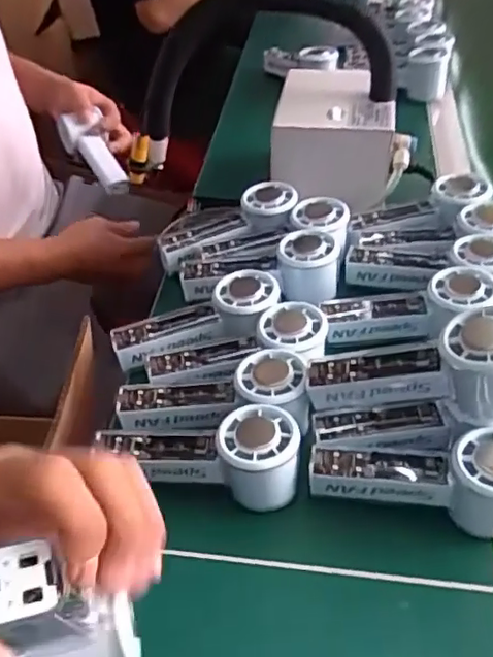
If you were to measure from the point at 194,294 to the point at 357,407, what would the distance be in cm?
22.8

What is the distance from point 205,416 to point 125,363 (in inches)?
4.33

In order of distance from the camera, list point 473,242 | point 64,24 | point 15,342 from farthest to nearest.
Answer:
point 64,24
point 15,342
point 473,242

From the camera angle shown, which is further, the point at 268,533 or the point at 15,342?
the point at 15,342

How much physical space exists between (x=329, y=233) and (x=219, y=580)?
0.343 meters

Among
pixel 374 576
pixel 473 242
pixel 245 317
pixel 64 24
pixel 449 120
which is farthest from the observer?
pixel 64 24

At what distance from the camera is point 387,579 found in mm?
409

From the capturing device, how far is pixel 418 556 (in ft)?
1.377

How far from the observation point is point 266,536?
0.433 meters

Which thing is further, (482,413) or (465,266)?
(465,266)

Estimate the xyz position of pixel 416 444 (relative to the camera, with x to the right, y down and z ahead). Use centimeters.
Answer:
(12.3, 8.4, 45.4)

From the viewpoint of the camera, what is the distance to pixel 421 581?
406mm

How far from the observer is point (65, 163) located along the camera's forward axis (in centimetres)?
103.4

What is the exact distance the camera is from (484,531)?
430 millimetres

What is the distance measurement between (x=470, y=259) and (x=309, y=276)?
143 mm

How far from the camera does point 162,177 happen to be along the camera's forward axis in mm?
1503

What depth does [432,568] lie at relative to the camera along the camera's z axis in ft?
1.354

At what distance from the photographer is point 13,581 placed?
21.5 cm

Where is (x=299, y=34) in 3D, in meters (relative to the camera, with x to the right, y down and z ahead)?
(0.076, -0.419, 0.965)

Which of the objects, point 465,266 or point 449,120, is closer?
point 465,266

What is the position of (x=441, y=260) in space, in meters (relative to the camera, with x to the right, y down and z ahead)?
(0.177, -0.060, 0.589)

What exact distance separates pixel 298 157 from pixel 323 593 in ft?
1.549

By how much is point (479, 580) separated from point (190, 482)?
0.682 ft
